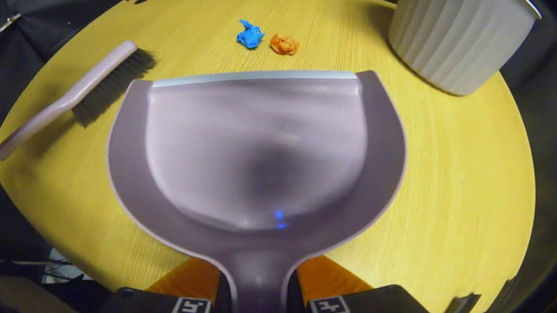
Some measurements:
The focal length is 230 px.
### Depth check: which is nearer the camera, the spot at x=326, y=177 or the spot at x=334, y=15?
the spot at x=326, y=177

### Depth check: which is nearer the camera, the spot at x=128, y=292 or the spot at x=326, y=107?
the spot at x=128, y=292

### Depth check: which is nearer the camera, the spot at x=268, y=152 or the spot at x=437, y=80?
the spot at x=268, y=152

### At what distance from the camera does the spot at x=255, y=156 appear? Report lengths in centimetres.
16.7 centimetres

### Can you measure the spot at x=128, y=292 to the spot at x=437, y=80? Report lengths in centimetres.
39.6 centimetres

